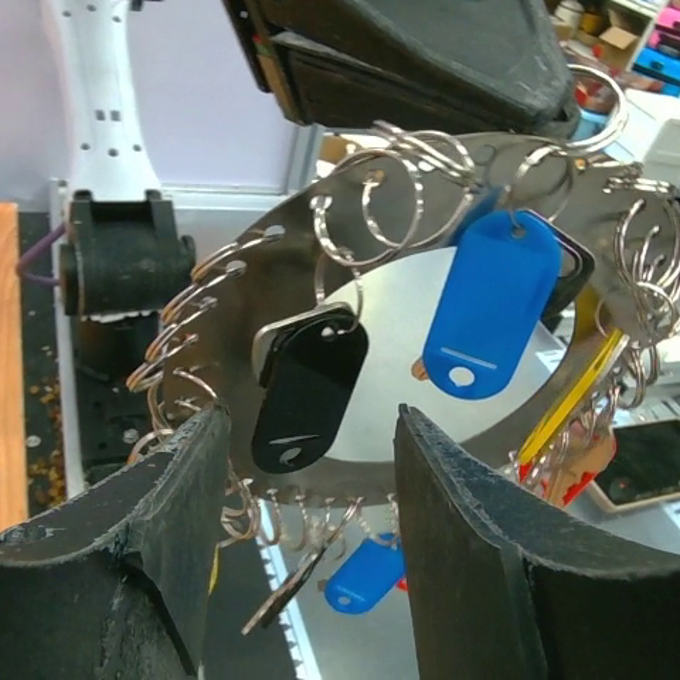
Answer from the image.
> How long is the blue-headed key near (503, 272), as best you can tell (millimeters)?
44 mm
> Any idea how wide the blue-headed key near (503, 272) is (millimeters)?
21 mm
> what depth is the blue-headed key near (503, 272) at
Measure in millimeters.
126 mm
